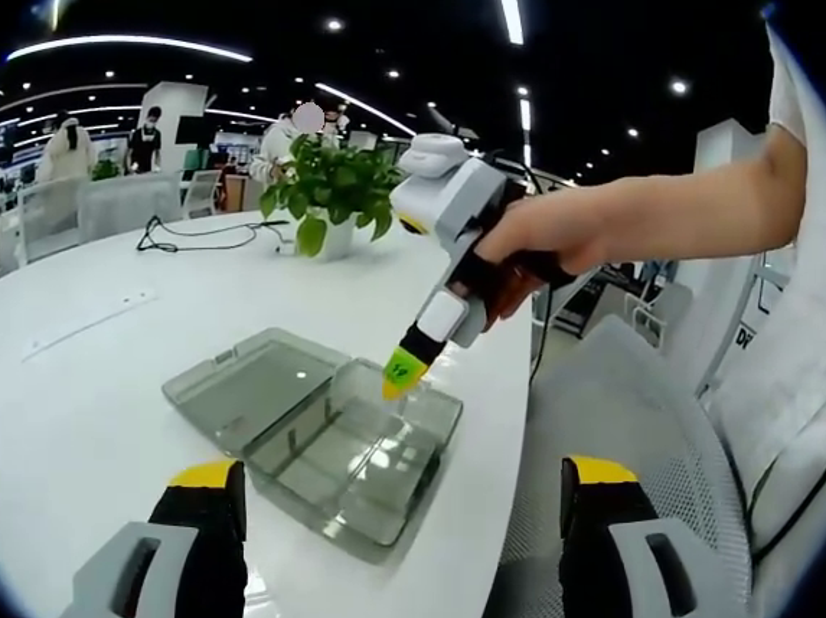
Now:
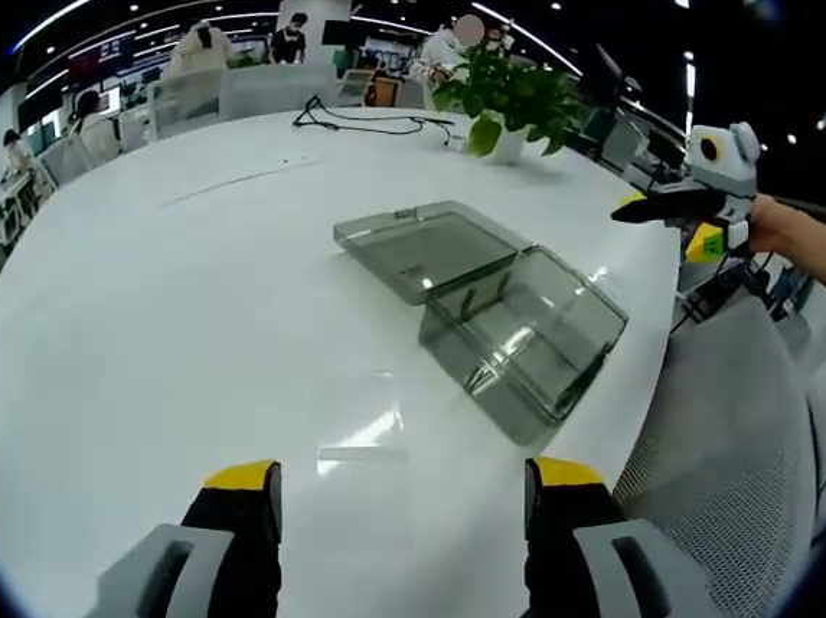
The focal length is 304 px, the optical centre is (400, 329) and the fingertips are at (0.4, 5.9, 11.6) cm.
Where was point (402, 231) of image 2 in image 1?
[224, 375]
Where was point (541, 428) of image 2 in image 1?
[385, 549]
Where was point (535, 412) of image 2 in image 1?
[366, 544]
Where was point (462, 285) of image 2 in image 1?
[277, 432]
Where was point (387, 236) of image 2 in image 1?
[209, 385]
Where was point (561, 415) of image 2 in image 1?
[395, 536]
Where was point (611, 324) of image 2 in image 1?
[448, 412]
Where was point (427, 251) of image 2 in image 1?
[248, 395]
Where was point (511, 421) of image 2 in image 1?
[356, 548]
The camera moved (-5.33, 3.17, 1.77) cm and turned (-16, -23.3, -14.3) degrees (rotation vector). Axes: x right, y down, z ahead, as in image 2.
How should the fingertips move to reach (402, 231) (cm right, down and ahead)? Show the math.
In image 1: (224, 375)
Lens distortion: too large to triangulate
Estimated depth ≈ 27.8 cm
Right of the camera ≈ 0.2 cm
Down from the camera ≈ -9.3 cm
From the fingertips = (right, down, depth) − fingertips = (0.2, -9.3, 27.8) − (0.4, 5.9, 11.6) = (-0.2, -15.2, 16.2) cm
Between the fingers? no
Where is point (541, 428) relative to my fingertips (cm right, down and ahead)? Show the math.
In image 1: (385, 549)
Lens distortion: too large to triangulate
Estimated depth ≈ 15.3 cm
Right of the camera ≈ 8.0 cm
Down from the camera ≈ 5.6 cm
From the fingertips = (right, down, depth) − fingertips = (8.0, 5.6, 15.3) − (0.4, 5.9, 11.6) = (7.6, -0.3, 3.7) cm
Between the fingers? no
